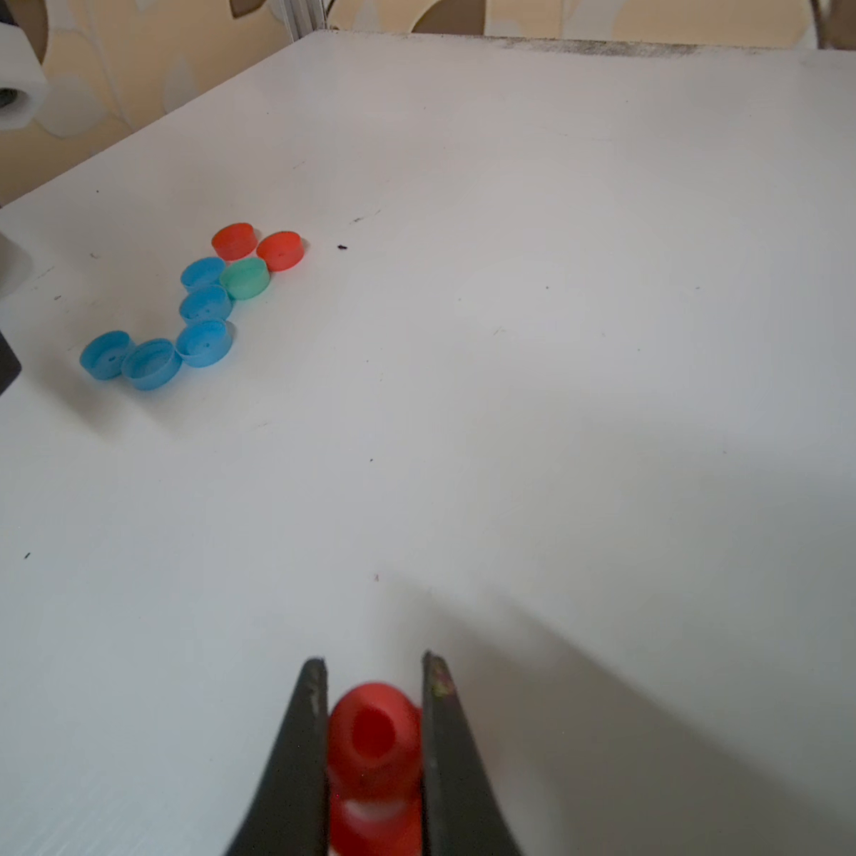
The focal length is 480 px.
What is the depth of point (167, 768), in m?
0.134
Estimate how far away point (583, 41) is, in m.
0.414
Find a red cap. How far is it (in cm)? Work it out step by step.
Position in the image: (374, 720)
Opposite edges: (374, 683), (374, 800)
Size in the image = 800 - 683 = 117 px
Real size: about 1.9 cm
Depth = focal length * real size / size in the image = 480 * 1.9 / 117 = 7.8 cm
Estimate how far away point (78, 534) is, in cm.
18.9
